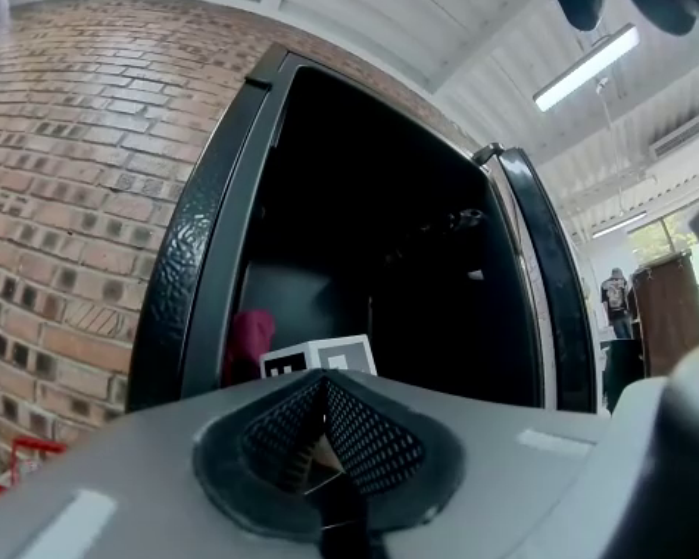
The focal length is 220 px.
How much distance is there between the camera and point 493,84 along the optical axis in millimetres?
1466

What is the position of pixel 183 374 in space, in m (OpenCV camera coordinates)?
(-0.059, 0.036, 0.065)

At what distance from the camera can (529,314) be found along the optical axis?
241 mm

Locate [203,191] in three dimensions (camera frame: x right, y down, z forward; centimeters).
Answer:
(-6.6, -4.0, 8.4)

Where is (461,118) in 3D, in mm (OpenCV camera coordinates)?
(1099, -1496, 1714)

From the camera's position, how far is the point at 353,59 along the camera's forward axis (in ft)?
3.272

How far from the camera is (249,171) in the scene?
100 millimetres

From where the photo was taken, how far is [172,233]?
0.243ft

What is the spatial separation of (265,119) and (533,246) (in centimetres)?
33.0

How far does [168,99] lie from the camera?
395mm

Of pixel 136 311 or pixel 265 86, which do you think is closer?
pixel 265 86

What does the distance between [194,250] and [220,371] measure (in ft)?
0.161

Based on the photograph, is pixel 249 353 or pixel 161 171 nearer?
pixel 249 353

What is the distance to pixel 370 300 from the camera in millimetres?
500

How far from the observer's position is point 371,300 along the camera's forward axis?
0.498 meters

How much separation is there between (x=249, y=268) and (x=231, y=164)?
312mm

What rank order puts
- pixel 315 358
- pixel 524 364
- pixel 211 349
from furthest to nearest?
1. pixel 524 364
2. pixel 315 358
3. pixel 211 349

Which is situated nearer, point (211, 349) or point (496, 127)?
point (211, 349)

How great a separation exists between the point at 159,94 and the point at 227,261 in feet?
2.546

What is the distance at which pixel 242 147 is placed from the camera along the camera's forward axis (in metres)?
0.101

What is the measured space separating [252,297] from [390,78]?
1651 millimetres

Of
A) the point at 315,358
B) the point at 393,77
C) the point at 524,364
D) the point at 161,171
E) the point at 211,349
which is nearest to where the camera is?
the point at 211,349

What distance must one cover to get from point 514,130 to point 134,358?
3.212 m
